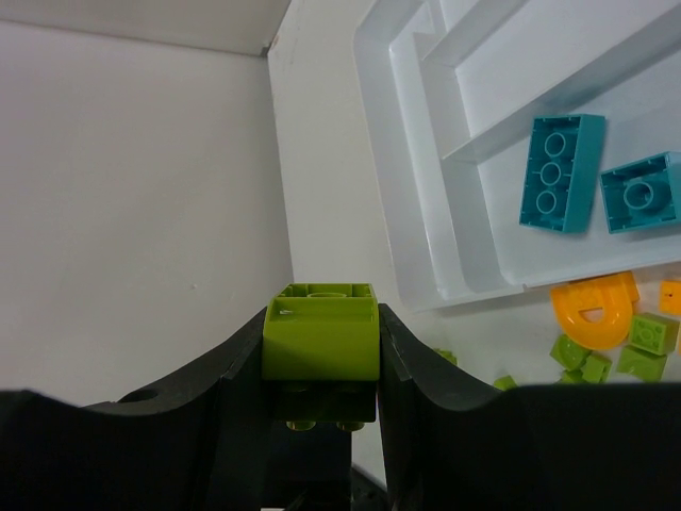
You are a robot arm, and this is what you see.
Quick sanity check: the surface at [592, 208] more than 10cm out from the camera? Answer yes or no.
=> yes
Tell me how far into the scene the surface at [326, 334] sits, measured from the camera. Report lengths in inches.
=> I'd say 4.5in.
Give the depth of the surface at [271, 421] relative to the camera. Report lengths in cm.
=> Maybe 12.1cm.
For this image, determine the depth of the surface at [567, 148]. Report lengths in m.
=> It's about 0.227m away.
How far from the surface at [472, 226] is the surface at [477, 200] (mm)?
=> roughly 21mm
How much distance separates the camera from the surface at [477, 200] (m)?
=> Approximately 0.308m.
